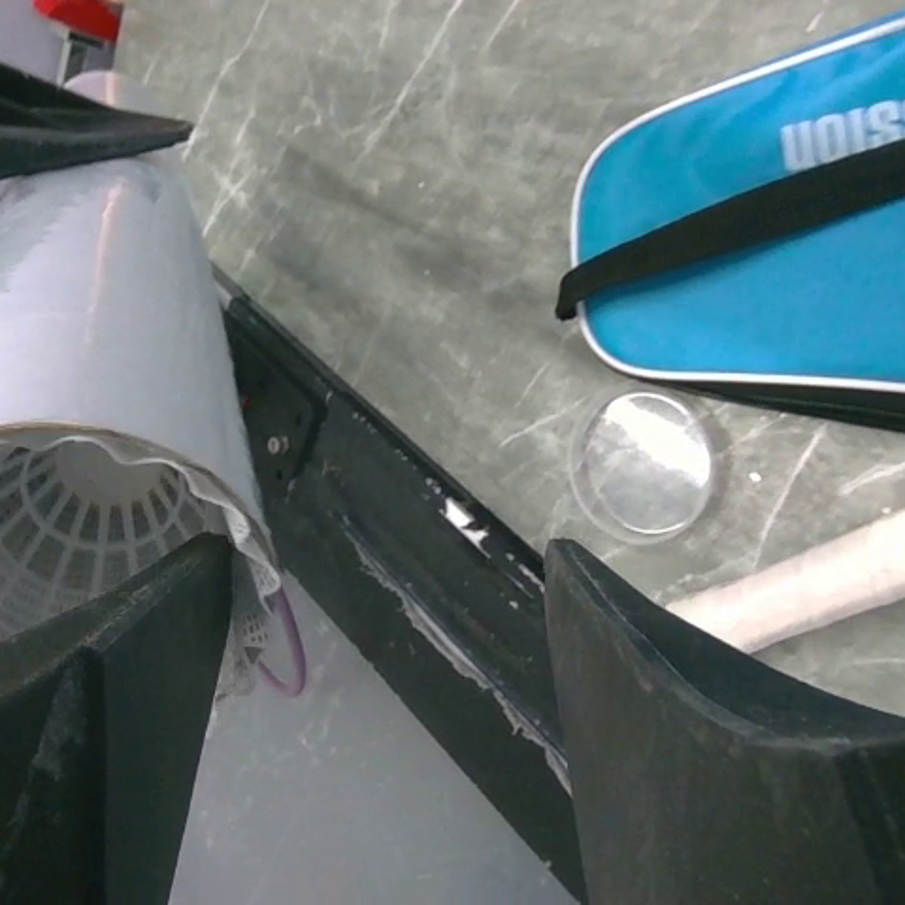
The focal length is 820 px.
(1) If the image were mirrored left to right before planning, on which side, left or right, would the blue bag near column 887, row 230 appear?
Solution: Left.
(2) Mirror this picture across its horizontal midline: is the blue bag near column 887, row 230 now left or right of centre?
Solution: Right.
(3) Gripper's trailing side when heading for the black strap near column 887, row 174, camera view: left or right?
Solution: Left.
